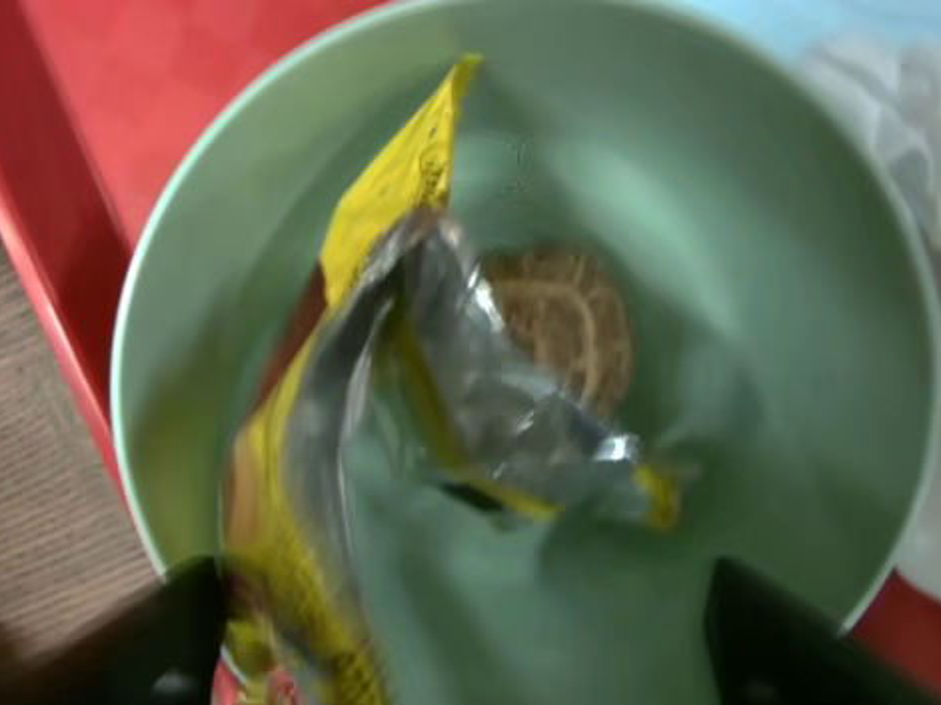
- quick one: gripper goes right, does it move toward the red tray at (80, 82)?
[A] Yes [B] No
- B
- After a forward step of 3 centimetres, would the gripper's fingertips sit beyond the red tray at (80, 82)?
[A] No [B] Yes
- A
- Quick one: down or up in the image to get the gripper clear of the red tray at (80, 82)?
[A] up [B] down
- B
